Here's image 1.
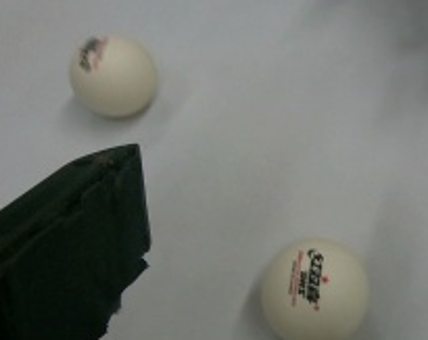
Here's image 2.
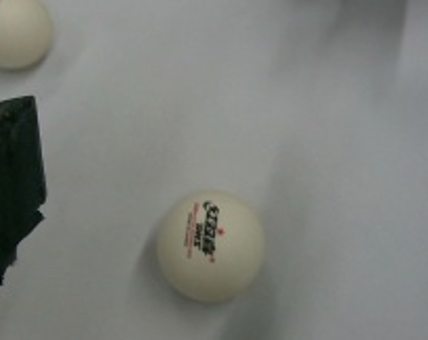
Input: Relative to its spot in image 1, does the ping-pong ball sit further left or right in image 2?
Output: left
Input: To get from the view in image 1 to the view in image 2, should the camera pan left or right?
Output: right
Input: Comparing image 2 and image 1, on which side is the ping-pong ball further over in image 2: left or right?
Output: left
